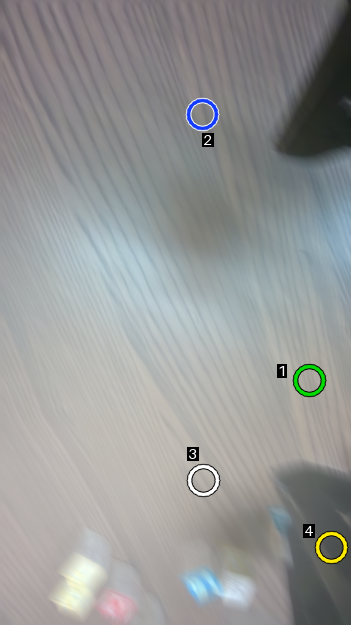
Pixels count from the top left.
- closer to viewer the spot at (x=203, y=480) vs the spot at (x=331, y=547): spot at (x=331, y=547)
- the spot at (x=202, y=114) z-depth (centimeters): 24.6
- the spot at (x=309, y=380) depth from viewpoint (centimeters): 30.1
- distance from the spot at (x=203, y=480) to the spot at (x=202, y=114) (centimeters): 33.2
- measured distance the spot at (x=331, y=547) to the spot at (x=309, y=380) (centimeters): 25.7
